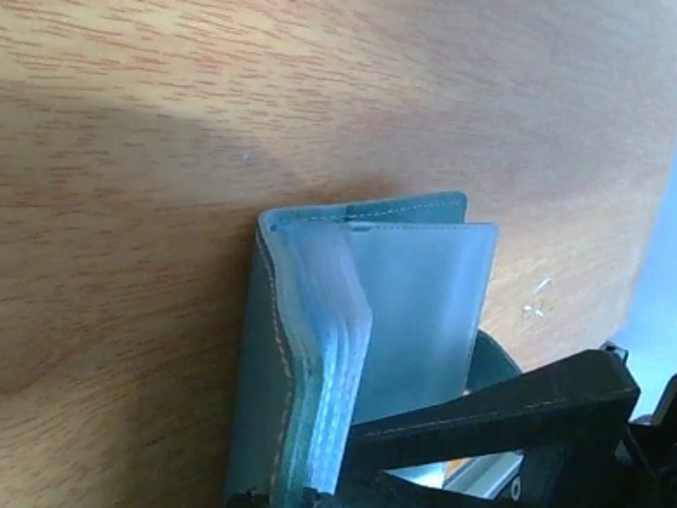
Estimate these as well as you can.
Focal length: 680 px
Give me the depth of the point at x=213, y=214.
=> Roughly 13 centimeters.
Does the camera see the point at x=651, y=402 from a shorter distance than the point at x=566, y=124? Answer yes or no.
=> No.
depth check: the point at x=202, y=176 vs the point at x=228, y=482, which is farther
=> The point at x=228, y=482.
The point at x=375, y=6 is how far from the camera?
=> Roughly 16 centimeters.
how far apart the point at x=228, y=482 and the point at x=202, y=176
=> Roughly 7 centimeters.
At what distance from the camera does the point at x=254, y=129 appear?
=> Roughly 14 centimeters.
